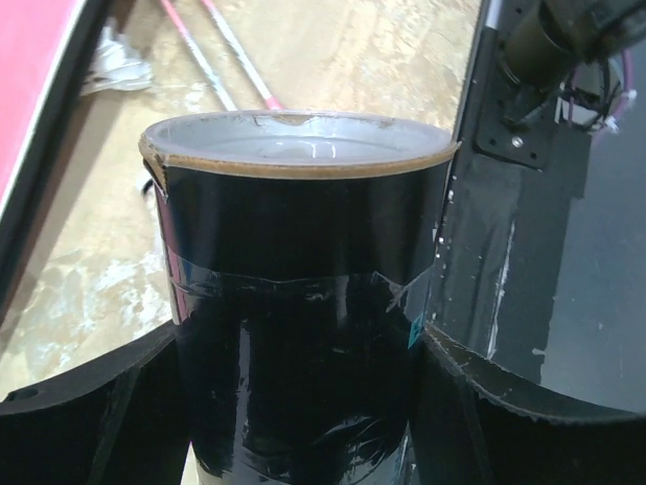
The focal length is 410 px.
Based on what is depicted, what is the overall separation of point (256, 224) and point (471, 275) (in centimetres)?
30.8

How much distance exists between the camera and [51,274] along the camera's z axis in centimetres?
30.7

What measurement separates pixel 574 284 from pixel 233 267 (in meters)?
0.365

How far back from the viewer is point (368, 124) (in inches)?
4.55

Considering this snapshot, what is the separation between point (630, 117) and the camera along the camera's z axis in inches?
15.33

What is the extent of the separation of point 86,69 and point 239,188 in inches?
11.11

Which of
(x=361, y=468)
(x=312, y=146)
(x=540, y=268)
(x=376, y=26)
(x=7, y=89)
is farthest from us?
(x=376, y=26)

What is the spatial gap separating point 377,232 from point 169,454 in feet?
0.180

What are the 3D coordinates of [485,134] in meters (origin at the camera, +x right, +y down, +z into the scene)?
(0.146, -0.097, 0.365)

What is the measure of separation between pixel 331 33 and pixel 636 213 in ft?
1.072

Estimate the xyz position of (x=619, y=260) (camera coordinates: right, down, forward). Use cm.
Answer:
(26.8, 1.6, 36.2)

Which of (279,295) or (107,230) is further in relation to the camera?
(107,230)

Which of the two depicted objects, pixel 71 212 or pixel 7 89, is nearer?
pixel 7 89

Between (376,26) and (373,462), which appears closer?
(373,462)

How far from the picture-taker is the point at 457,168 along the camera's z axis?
362 millimetres

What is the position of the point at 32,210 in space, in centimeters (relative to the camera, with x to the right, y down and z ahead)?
(-19.7, -2.2, 27.6)

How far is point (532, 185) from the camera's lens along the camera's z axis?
36.5 centimetres

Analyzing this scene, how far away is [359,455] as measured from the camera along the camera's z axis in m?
0.098

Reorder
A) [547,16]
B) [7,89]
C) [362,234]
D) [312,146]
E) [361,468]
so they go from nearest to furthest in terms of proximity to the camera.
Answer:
[362,234] < [361,468] < [312,146] < [7,89] < [547,16]

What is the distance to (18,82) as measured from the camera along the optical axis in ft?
0.903

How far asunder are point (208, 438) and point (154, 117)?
30.6cm

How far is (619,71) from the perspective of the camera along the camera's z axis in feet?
1.303

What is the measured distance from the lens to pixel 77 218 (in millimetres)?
316
